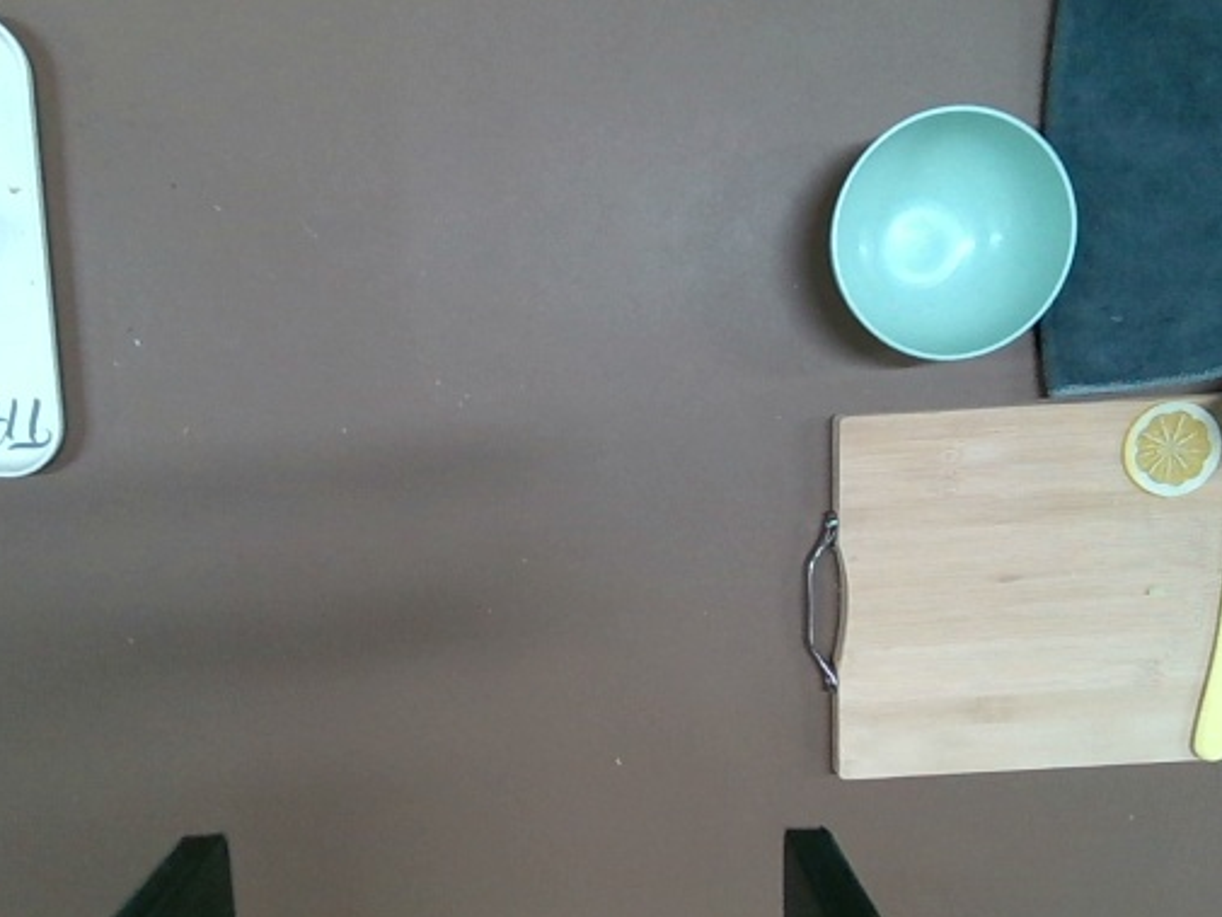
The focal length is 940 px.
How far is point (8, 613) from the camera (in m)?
0.593
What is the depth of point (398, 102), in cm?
53.6
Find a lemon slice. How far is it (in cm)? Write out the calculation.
Position in the image: (1174, 446)
Opposite edges: (1123, 450), (1220, 450)
Size in pixels = 1220 - 1123 = 97 px
Physical size: about 5.9 cm
Depth = focal length * physical size / size in pixels = 940 * 5.9 / 97 = 57.2 cm
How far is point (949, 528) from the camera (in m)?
0.572
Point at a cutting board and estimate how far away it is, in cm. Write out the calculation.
Position in the image: (1029, 615)
Opposite edges: (1078, 403), (1095, 766)
Size in pixels = sqrt((1095 - 1078)^2 + (766 - 403)^2) = 363 px
Physical size: about 23.5 cm
Depth = focal length * physical size / size in pixels = 940 * 23.5 / 363 = 60.9 cm
